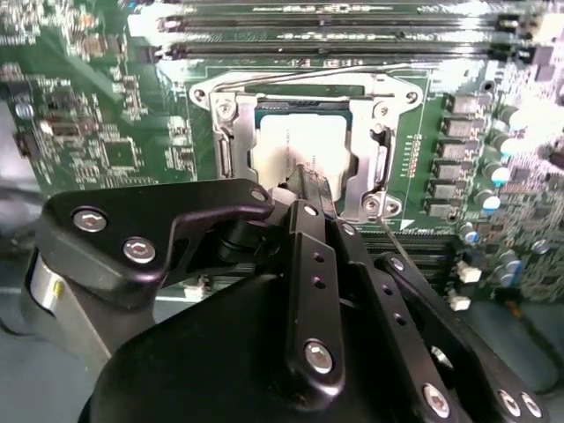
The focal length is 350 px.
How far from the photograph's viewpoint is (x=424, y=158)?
16.6cm

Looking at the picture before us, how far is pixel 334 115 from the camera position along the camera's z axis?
150mm

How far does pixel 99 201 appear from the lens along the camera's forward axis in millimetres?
76

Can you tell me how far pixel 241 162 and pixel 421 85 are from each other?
0.087 m

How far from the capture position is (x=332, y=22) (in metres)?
0.138

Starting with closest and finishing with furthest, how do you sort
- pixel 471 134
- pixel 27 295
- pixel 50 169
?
pixel 27 295 < pixel 471 134 < pixel 50 169

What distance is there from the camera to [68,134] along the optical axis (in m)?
0.159

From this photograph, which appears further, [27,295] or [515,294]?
[515,294]

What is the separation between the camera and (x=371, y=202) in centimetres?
17.5

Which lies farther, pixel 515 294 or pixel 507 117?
pixel 515 294

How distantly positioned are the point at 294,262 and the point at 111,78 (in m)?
0.130

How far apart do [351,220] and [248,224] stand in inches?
3.17

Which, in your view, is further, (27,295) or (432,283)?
(432,283)

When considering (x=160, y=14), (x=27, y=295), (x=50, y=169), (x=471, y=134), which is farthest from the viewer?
(x=50, y=169)

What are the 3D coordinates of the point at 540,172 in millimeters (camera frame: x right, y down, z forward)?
(124, -18, 165)

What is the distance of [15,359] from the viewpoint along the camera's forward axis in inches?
7.04

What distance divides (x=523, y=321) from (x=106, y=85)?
0.821 feet

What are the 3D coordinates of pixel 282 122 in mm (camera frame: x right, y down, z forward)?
(1, -39, 154)

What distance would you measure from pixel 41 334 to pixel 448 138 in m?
0.166

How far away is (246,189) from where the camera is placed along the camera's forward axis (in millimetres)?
111

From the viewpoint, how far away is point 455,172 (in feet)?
0.528

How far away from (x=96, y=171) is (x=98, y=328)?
0.461ft

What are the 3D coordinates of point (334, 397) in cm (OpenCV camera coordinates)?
(0.9, 3.3, 6.0)
